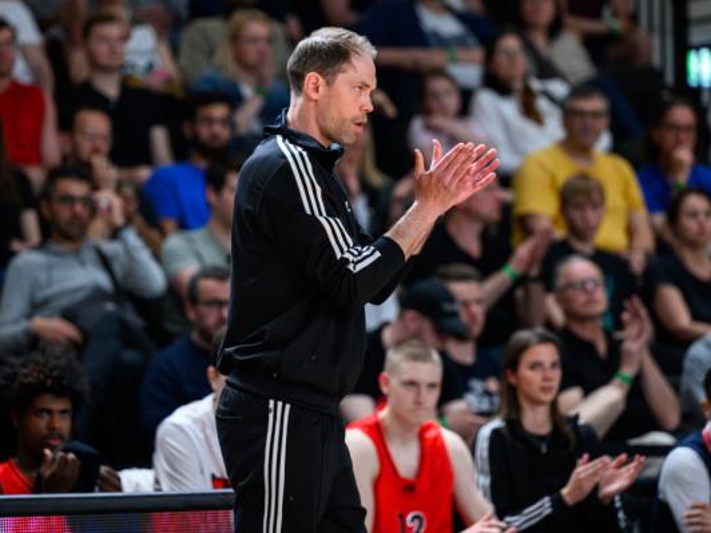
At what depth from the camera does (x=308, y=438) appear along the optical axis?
7.63 metres

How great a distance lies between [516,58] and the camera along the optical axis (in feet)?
66.5

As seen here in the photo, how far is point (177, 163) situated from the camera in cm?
1854

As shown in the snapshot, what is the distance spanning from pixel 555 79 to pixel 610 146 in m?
0.60

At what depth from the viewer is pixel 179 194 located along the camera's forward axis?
17.5 metres

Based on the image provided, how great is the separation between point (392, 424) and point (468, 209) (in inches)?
212

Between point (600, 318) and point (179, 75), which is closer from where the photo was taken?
point (600, 318)

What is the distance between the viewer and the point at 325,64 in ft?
25.4

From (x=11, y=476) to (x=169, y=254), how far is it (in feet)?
16.5

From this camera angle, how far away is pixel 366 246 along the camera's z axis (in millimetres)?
7695

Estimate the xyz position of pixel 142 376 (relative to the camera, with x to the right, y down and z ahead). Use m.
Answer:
(-1.00, 0.51, 14.69)

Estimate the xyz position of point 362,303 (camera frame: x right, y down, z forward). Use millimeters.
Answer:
(18, 90, 7582)

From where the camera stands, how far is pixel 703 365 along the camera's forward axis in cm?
1532

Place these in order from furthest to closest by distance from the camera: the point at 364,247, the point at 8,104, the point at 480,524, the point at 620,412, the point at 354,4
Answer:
the point at 354,4 → the point at 8,104 → the point at 620,412 → the point at 480,524 → the point at 364,247

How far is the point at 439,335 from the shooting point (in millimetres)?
15025

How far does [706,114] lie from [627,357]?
8072 mm

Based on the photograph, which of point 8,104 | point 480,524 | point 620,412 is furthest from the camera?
point 8,104

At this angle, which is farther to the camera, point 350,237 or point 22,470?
point 22,470

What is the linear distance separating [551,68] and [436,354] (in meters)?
9.28

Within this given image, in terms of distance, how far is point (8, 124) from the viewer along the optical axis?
57.8 feet

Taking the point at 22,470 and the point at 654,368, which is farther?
the point at 654,368

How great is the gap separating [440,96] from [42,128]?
293 cm

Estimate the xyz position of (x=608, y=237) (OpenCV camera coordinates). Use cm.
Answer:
(152, -18, 1888)
